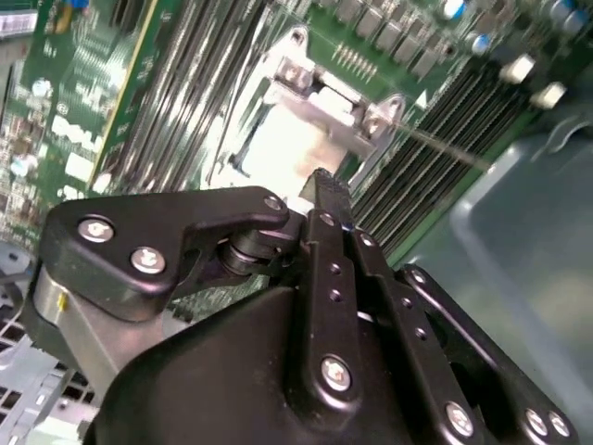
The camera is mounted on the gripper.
In terms of distance to the camera, which is greater: the spot at pixel column 183, row 310 or the spot at pixel column 233, row 68?
(a) the spot at pixel column 233, row 68
(b) the spot at pixel column 183, row 310
b
Compare the spot at pixel column 318, row 262 with the spot at pixel column 29, row 258: which one is closer to the camera?
(a) the spot at pixel column 29, row 258
(b) the spot at pixel column 318, row 262
b
How much distance lies between the spot at pixel column 510, row 201 and the spot at pixel column 233, row 68, point to point?
(a) 2in
(b) 1in
(c) 6in
(d) 3in
c
Estimate the camera's range to the spot at pixel column 510, row 201.
(a) 13in
(b) 4in
(c) 7in
c
Looking at this photo, what's the depth of the spot at pixel column 233, row 128?
(a) 13in
(b) 7in
(c) 2in
(d) 4in
b
How far is the spot at pixel column 233, row 128 to the spot at pixel column 318, row 262?
(a) 4in
(b) 10in
(c) 7in
a
distance from the spot at pixel column 29, row 258 to the spot at pixel column 392, row 387?
(a) 10in
(b) 21in
(c) 41in
a
Could you check if the spot at pixel column 392, row 387 is closer to the camera than 1in?
(a) Yes
(b) No
b
